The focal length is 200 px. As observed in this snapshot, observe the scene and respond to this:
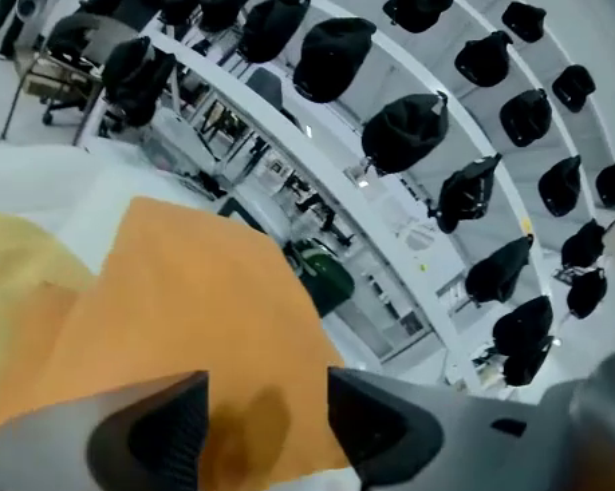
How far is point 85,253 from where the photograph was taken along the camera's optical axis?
25.4 cm

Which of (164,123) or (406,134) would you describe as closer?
(406,134)

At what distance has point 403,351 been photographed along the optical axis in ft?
3.88

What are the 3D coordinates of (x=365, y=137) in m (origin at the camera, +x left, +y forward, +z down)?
(-0.141, 0.461, -0.258)

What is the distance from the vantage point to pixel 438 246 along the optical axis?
129.24 inches

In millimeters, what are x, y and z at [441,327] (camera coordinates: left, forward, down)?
(-417, 544, 234)

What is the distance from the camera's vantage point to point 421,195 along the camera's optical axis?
40.06 inches

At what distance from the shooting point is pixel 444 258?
3140 millimetres

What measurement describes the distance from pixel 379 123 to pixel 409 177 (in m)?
0.68

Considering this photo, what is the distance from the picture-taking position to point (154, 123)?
25.20 inches

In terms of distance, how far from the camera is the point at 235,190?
0.73 m

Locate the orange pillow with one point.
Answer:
(190, 323)

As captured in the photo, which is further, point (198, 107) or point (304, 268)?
point (198, 107)

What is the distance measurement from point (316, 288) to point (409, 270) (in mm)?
388

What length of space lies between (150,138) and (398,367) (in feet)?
5.96

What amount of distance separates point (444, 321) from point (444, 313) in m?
0.03

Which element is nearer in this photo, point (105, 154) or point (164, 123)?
point (105, 154)

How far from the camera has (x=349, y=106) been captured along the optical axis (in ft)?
3.06
